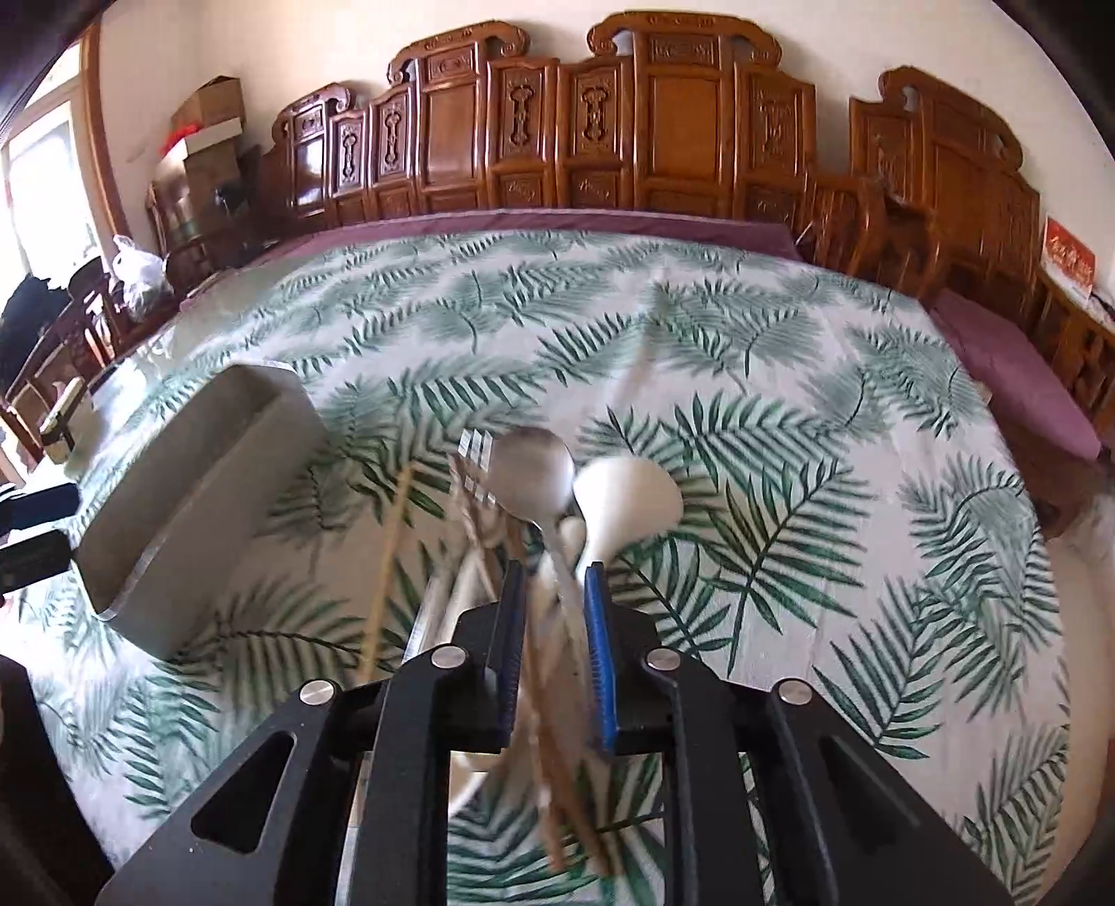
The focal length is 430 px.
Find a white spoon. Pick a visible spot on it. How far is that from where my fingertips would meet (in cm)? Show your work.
Where the fingertips would meet: at (558, 589), depth ~ 12.9 cm
White spoon: at (628, 498), depth ~ 19.4 cm
Forward = object depth - fingertip depth = 19.4 - 12.9 = 6.5 cm
Right of the fingertips ~ 3.2 cm
Down from the fingertips ~ -2.4 cm
Straight-line distance = sqrt(forward**2 + right**2 + down**2) = sqrt(6.5**2 + 3.2**2 + (-2.4)**2) = 7.6 cm
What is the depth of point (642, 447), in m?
0.245
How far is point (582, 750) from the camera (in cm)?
13.9
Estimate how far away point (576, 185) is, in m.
1.012
